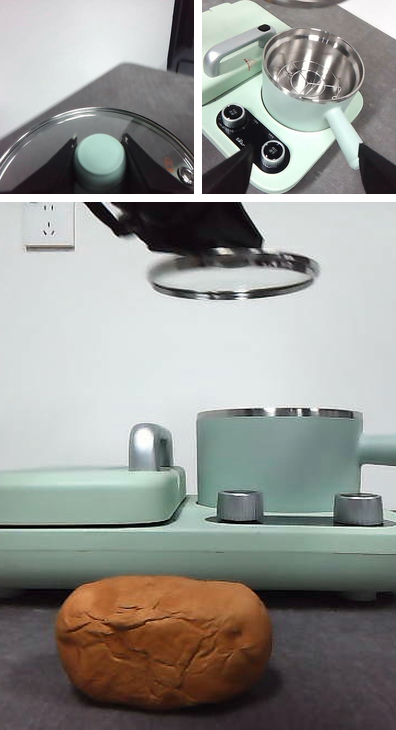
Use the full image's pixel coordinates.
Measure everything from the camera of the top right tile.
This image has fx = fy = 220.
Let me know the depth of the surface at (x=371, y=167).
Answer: The depth is 3.9 inches.
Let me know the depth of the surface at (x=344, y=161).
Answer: The depth is 15.6 inches.
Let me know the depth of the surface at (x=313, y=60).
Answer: The depth is 15.5 inches.
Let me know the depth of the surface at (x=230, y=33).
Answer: The depth is 16.6 inches.
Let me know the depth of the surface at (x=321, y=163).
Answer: The depth is 15.2 inches.
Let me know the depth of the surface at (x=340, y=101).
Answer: The depth is 12.0 inches.
